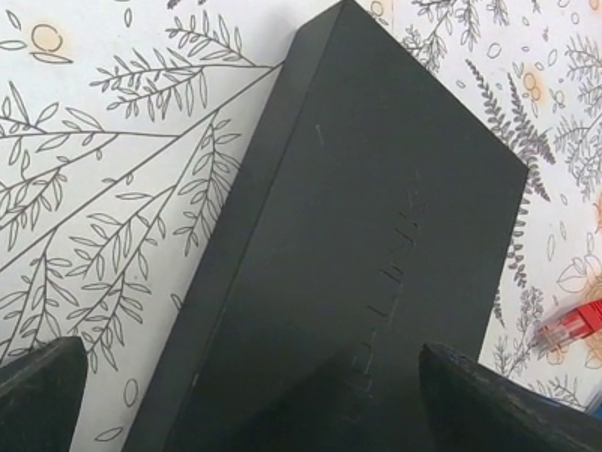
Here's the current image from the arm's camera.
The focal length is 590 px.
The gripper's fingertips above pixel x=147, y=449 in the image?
Yes.

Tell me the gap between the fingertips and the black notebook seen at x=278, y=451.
The black notebook seen at x=278, y=451 is 1.1 inches away.

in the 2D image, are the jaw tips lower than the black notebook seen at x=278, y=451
No.

